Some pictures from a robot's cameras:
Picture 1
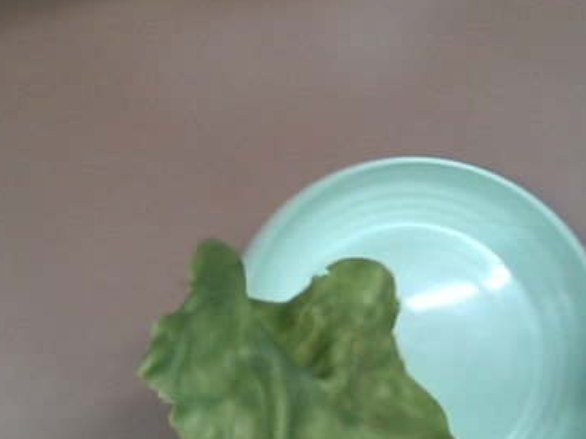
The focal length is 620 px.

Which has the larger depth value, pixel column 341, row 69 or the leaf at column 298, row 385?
pixel column 341, row 69
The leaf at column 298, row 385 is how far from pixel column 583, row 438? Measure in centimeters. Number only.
20.4
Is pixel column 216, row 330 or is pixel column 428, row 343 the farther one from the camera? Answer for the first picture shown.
pixel column 428, row 343
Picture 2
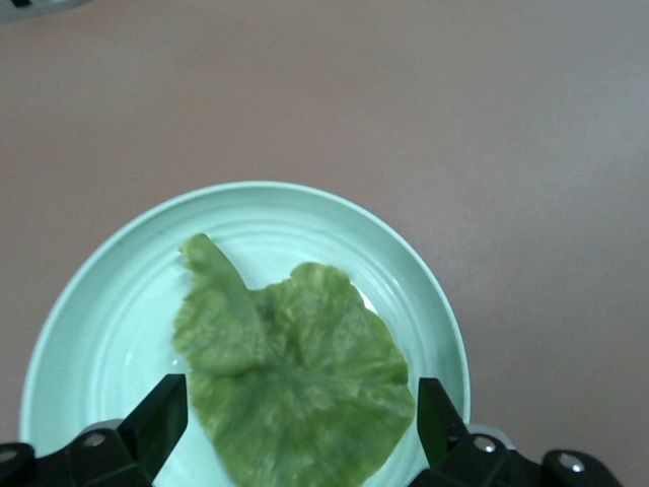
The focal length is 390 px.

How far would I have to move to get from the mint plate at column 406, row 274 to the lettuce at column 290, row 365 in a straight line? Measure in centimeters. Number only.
8.8
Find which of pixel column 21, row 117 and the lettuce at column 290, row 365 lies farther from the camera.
pixel column 21, row 117
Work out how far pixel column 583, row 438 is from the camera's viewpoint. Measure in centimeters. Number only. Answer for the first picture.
29.3
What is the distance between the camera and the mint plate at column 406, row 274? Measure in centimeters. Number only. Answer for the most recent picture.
23.9
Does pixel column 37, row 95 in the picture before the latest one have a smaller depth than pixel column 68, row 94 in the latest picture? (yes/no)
no
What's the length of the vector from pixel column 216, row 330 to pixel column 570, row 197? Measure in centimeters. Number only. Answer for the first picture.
24.8
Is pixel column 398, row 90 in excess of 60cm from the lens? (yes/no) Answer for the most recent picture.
no
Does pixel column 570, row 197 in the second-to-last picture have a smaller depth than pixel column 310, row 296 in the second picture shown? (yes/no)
no
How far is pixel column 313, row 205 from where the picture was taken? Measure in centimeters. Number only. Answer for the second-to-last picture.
33.0
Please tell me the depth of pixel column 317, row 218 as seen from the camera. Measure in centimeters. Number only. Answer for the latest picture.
24.5
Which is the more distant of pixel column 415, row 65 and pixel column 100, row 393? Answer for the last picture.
pixel column 415, row 65
